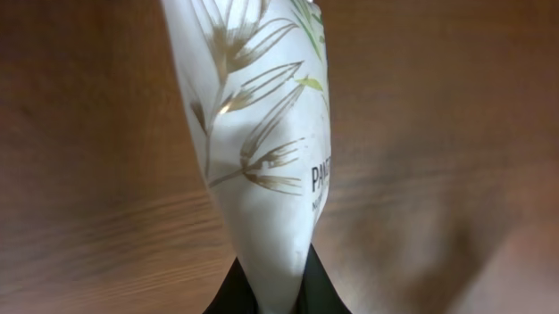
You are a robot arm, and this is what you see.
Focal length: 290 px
**What depth does the camera see the surface at (382, 263) at?**
Its depth is about 0.250 metres.

**At what distance from the camera does the surface at (458, 111) appear?**
Approximately 0.253 metres.

**How far does the surface at (529, 202) lie from the point of view of this shot?**
The surface at (529, 202) sits about 0.303 metres away.

**Let me know how far beyond the surface at (87, 242) the surface at (394, 223) sits along the viewing direction.**
It's 0.074 metres deeper.

**closest to cam between the surface at (545, 154) and the surface at (26, 17)?**
The surface at (26, 17) is in front.

**Determine the distance from the surface at (529, 202) to the surface at (87, 242).**
My estimate is 0.401 metres.

